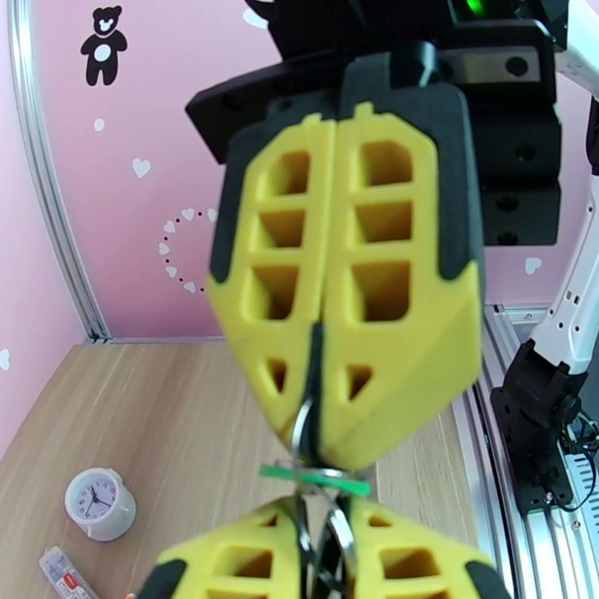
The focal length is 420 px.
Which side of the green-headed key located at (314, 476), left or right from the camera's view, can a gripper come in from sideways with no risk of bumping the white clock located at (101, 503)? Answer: right
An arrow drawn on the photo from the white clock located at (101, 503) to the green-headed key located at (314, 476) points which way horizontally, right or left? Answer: right
